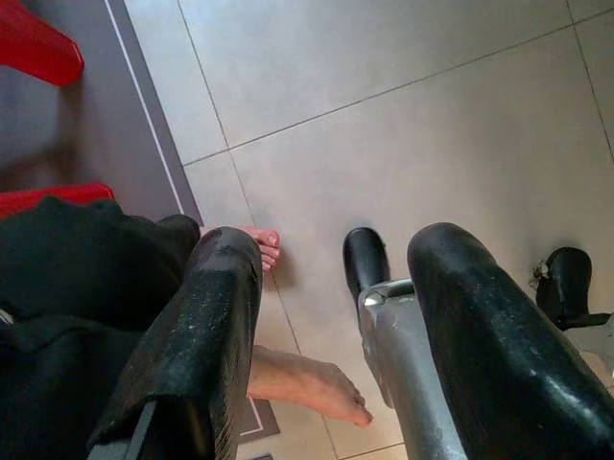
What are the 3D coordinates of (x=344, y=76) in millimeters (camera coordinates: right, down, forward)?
(55, -263, 667)

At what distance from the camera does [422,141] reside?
2.176ft

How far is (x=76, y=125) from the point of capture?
0.708 m

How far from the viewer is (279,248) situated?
0.695 meters

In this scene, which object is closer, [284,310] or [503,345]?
[503,345]

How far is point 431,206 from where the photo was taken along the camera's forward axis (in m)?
0.669

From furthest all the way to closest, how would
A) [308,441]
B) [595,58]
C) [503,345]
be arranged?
[308,441] > [595,58] > [503,345]

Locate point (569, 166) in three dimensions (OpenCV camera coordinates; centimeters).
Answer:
(42.5, -10.7, 64.8)

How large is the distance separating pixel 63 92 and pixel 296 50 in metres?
0.429

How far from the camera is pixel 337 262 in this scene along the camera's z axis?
2.267 ft

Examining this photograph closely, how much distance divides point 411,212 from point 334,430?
0.431 meters

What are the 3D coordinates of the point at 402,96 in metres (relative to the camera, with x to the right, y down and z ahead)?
(0.151, -0.227, 0.662)

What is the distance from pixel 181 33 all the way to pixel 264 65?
16.0 cm

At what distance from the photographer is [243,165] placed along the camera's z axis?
2.268 feet

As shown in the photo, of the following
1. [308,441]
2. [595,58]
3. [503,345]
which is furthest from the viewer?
[308,441]

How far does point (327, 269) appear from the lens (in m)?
0.693

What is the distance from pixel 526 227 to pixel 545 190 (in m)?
0.069

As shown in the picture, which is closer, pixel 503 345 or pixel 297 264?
pixel 503 345

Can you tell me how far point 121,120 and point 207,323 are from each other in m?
0.749

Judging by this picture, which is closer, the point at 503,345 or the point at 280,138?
the point at 503,345

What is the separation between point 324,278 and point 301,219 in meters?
0.111

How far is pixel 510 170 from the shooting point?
65.4 centimetres

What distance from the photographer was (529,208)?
656 millimetres
